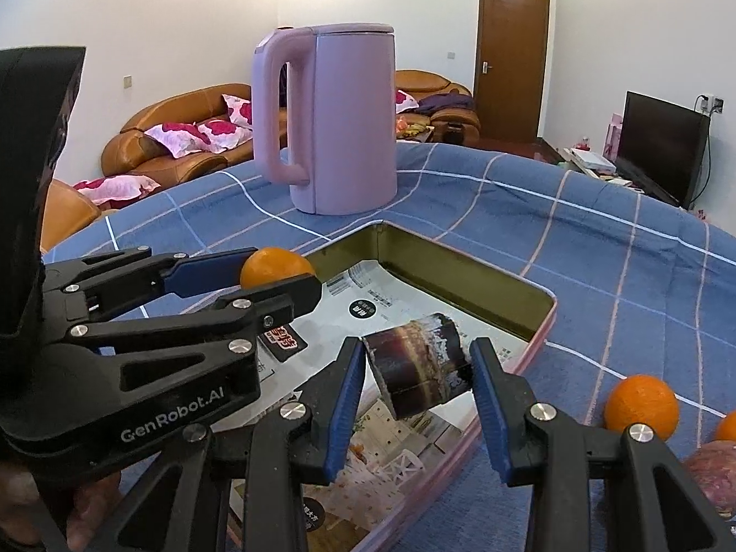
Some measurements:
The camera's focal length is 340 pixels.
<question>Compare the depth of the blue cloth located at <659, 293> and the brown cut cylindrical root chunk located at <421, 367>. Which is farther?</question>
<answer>The blue cloth</answer>
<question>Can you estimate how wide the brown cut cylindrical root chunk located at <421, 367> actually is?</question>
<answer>Approx. 30 mm</answer>
